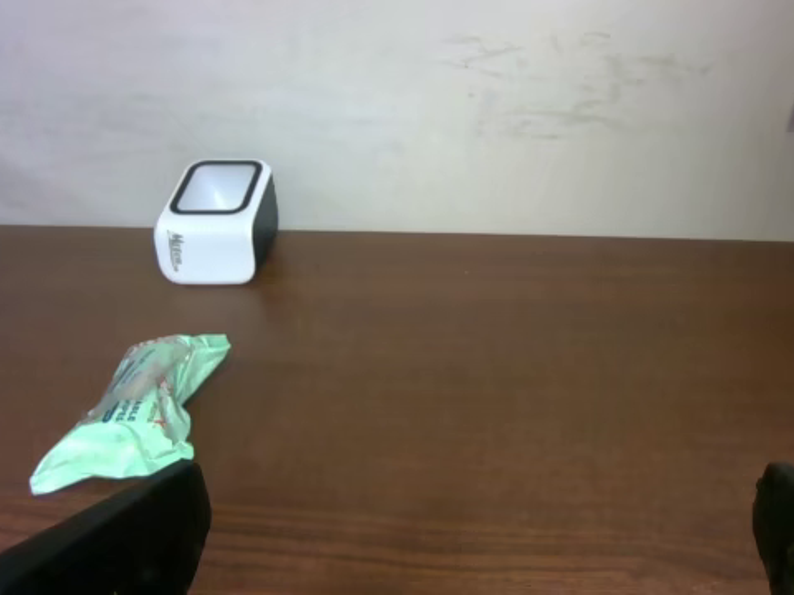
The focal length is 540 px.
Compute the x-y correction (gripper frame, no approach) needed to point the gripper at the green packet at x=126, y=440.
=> You'd move 19.3 centimetres to the left and 12.4 centimetres down.
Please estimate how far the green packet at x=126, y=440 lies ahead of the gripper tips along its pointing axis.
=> Roughly 16.2 centimetres ahead of the tips.
